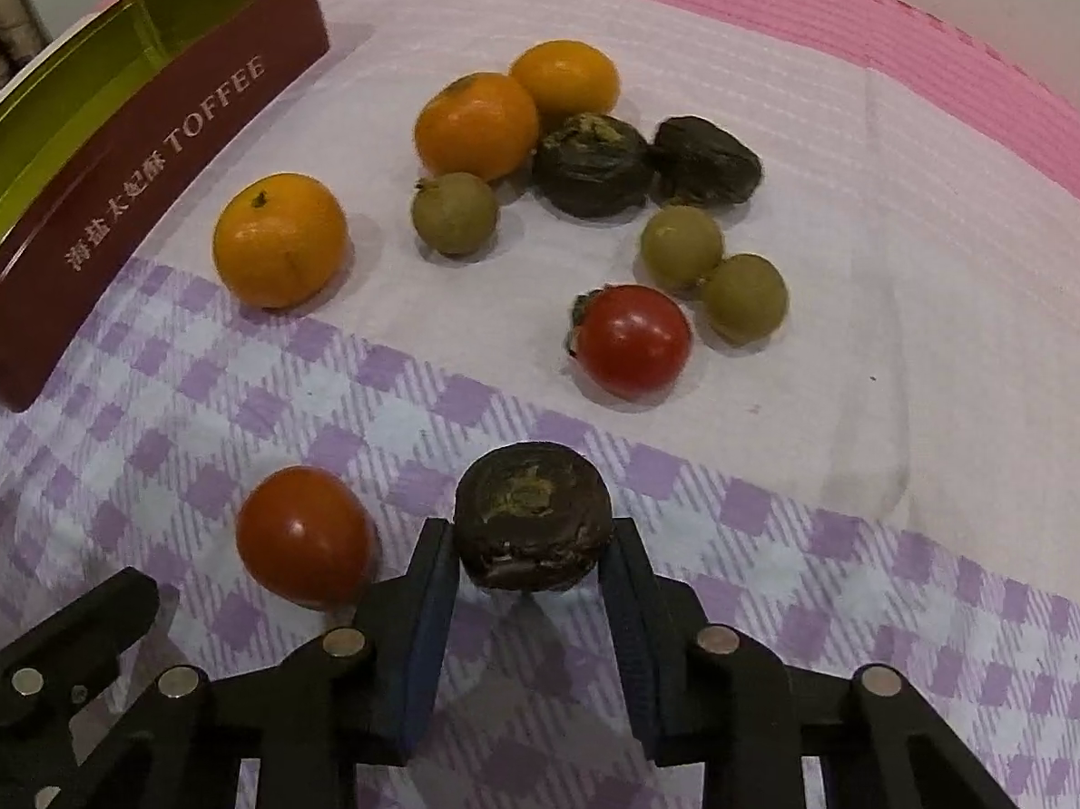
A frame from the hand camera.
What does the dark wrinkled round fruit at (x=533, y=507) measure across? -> 32 millimetres.
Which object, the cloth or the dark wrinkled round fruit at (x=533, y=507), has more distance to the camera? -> The cloth.
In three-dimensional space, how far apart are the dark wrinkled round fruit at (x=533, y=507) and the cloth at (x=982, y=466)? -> 143 millimetres.
